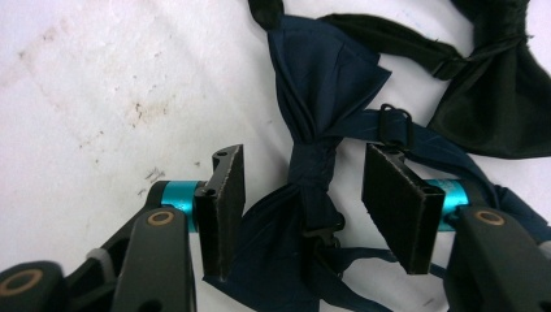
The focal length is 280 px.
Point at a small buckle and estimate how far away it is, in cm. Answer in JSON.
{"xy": [391, 142], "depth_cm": 8.6}
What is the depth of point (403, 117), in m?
0.089
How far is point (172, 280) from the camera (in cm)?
4.9
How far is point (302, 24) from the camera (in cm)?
10.0
